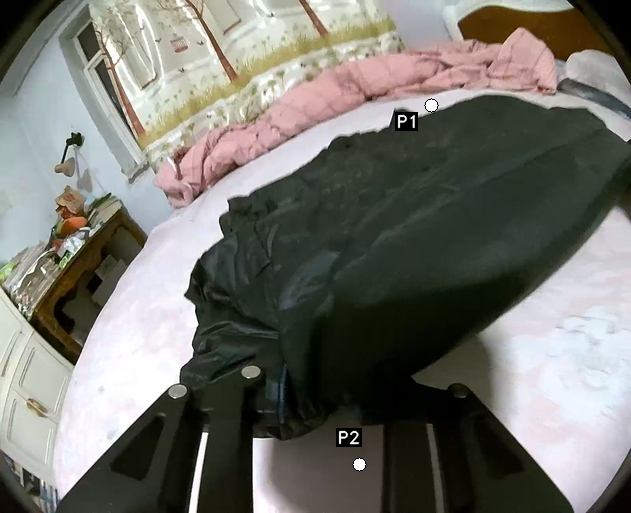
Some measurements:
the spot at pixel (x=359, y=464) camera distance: 87 millimeters
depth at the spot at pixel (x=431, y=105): 479 millimeters
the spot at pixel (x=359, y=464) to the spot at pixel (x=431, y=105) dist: 703 millimeters
